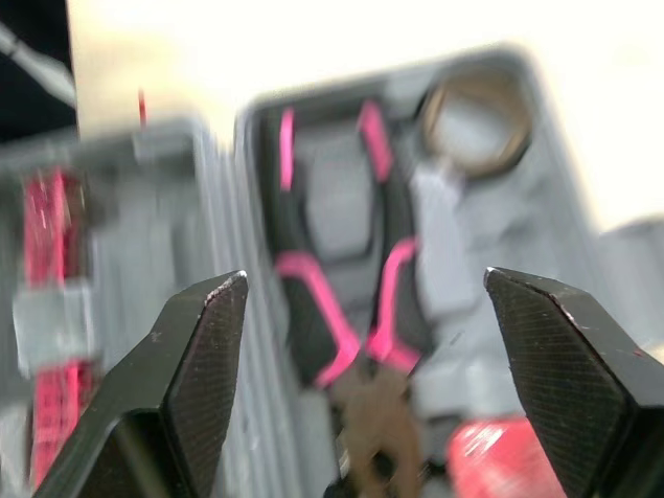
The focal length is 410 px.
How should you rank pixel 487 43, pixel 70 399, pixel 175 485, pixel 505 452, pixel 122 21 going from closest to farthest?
pixel 175 485, pixel 505 452, pixel 70 399, pixel 487 43, pixel 122 21

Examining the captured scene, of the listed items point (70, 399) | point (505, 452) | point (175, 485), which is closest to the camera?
point (175, 485)

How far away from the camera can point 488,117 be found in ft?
0.515

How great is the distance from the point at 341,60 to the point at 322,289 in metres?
0.102

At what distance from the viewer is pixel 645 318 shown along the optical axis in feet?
0.411

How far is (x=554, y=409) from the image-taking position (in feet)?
0.236

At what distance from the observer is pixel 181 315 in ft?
0.234

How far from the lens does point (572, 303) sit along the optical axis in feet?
0.234

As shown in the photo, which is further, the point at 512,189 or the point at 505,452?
the point at 512,189

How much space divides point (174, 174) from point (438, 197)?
0.107 meters

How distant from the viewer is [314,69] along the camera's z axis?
0.179 metres

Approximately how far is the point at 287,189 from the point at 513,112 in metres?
0.092

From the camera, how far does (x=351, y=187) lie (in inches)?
6.37

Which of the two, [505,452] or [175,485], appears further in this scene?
[505,452]

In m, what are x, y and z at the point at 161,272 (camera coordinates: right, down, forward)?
(-0.068, 0.009, 0.162)

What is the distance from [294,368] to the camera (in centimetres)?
14.4

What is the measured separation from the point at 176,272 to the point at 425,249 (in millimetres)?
97

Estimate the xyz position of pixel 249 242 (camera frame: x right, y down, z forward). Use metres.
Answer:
(-0.032, -0.003, 0.157)

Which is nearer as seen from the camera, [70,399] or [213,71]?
[70,399]

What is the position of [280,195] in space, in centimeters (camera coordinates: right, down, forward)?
(-1.9, -2.0, 15.4)

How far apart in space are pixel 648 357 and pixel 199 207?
5.81 inches

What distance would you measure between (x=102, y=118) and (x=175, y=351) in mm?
167

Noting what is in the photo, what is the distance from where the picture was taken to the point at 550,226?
0.481ft
